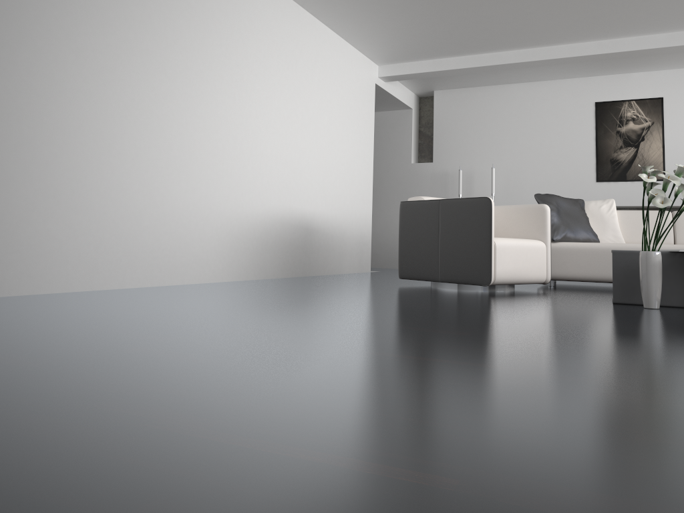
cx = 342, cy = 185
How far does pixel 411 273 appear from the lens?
4.52m

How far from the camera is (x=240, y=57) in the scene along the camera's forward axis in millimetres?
4590

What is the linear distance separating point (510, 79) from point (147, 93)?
5.23 metres

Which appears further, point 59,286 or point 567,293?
point 567,293

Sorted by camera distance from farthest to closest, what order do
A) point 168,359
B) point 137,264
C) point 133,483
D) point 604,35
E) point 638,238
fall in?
point 604,35
point 638,238
point 137,264
point 168,359
point 133,483

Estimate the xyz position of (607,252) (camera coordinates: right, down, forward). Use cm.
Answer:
(219, 55, 486)

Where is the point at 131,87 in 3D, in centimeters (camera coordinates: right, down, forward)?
(-127, -60, 357)

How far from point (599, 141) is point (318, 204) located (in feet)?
12.5

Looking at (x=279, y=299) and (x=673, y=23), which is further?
(x=673, y=23)

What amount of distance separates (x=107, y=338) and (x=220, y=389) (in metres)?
0.72

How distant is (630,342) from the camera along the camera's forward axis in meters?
1.95

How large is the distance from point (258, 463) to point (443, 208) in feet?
12.1

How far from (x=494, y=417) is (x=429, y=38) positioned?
559cm

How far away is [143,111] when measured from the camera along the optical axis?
3655mm

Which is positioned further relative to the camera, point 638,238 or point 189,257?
point 638,238

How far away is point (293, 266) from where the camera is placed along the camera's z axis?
5.27 metres

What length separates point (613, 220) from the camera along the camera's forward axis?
5.36 metres

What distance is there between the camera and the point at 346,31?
6070 millimetres

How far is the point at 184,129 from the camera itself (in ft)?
13.1

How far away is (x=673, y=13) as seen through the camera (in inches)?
212

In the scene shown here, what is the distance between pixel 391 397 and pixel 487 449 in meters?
0.30

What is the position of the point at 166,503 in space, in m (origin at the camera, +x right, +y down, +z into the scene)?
(-0.19, 0.35, 0.64)

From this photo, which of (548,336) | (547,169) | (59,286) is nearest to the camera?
(548,336)
